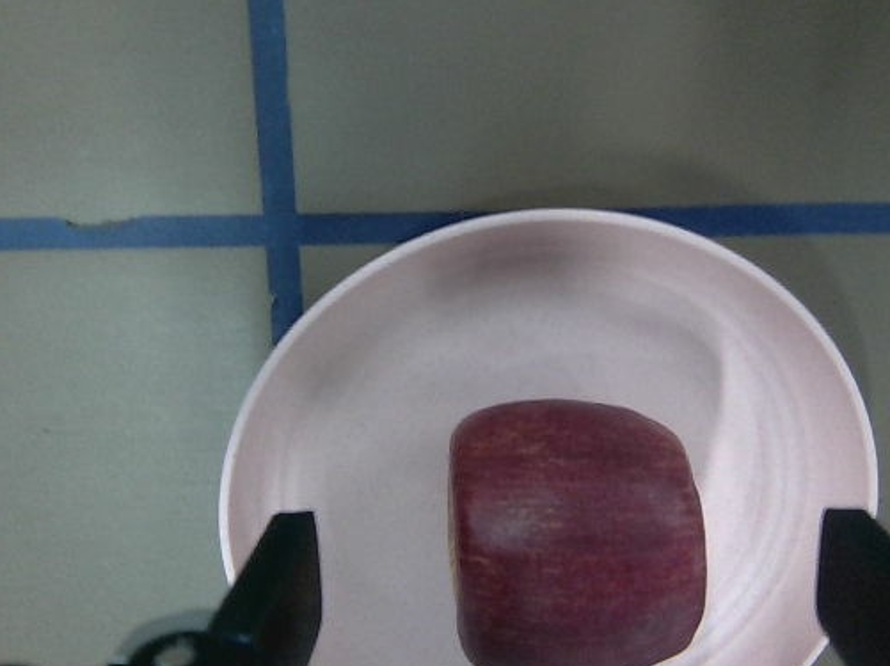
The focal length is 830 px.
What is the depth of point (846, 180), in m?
0.25
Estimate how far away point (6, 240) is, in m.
0.24
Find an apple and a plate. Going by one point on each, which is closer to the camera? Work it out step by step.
Apple: at (576, 530), depth ~ 19.6 cm
Plate: at (608, 308), depth ~ 25.1 cm
Comparison: 19.6 < 25.1
Closer to the camera: apple
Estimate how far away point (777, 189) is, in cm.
25.0
